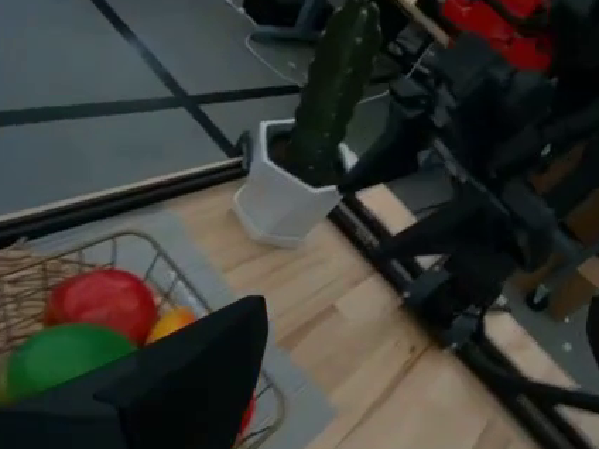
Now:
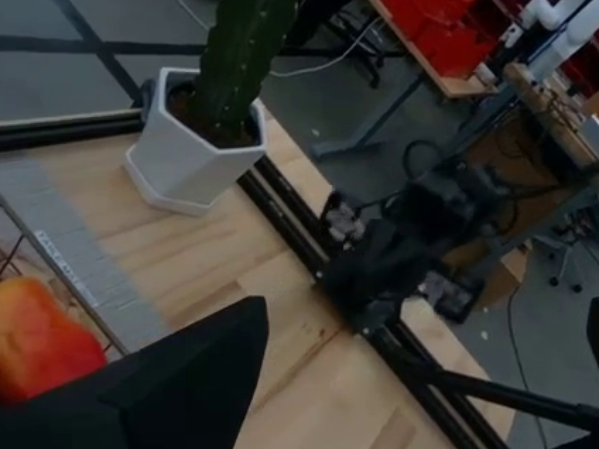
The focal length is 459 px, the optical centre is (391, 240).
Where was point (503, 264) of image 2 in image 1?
[580, 273]
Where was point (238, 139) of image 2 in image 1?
[328, 178]
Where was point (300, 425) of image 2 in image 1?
[401, 435]
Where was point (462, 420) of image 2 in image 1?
[555, 430]
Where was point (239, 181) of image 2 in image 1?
[329, 215]
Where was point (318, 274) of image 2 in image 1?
[405, 294]
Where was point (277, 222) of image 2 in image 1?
[364, 249]
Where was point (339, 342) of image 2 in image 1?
[430, 357]
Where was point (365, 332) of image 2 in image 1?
[453, 347]
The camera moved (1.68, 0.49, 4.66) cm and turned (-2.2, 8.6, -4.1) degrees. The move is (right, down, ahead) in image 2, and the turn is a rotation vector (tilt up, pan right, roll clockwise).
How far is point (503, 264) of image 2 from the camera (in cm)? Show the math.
Match in image 1: (580, 273)
Lens distortion: small
Without the rotation = (580, 273) rotated by (2.2, -8.6, 4.1) degrees = (501, 265)
Shift in x = 501 - 503 = -2 px, too small to triangulate
Depth by eye ≈ 254.2 cm
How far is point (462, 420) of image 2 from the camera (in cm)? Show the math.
Match in image 1: (555, 430)
Lens distortion: small
Without the rotation = (555, 430) rotated by (2.2, -8.6, 4.1) degrees = (467, 411)
Shift in y = 411 - 420 = -9 px, too small to triangulate
Depth by eye ≈ 73.3 cm
